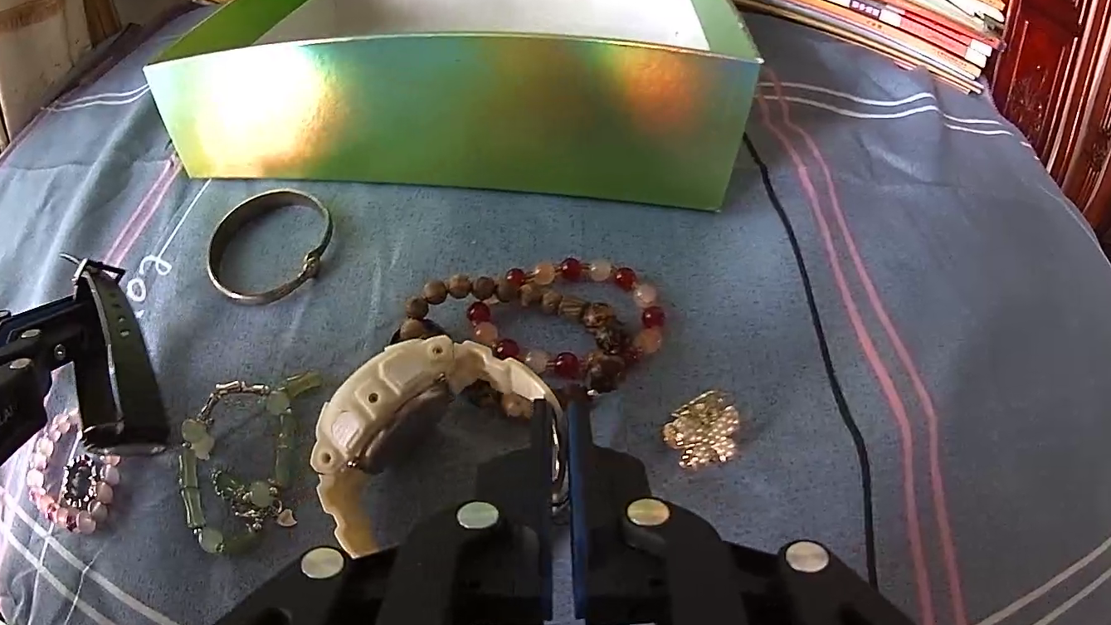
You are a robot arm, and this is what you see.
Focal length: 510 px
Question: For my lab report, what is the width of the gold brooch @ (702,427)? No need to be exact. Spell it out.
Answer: two centimetres

